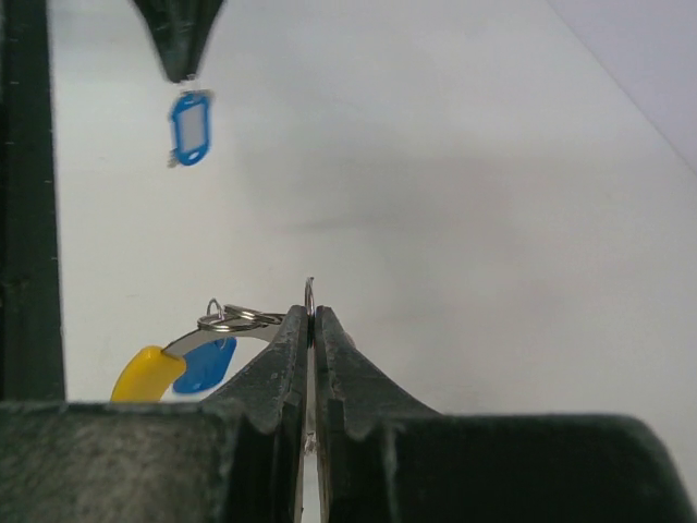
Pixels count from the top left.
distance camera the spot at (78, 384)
25.2 cm

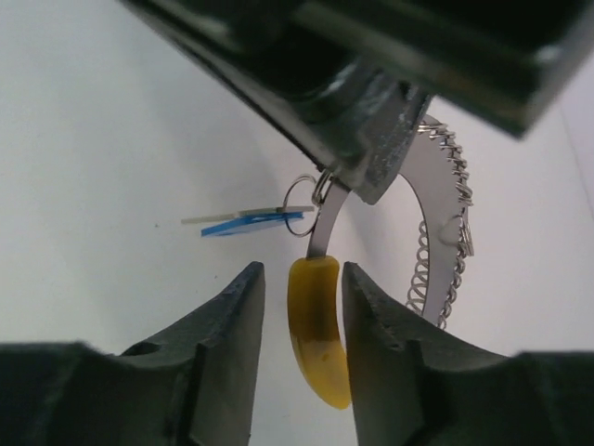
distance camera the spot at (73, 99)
16.6 cm

